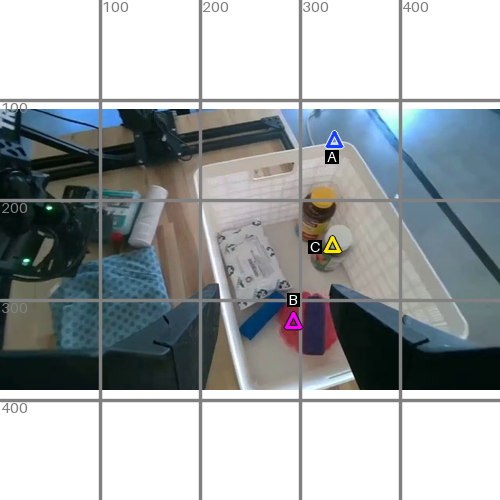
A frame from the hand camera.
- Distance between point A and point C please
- About 194.0 centimetres
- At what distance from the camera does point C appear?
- About 49.8 centimetres
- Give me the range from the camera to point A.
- About 212.8 centimetres
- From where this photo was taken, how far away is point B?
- About 50.6 centimetres
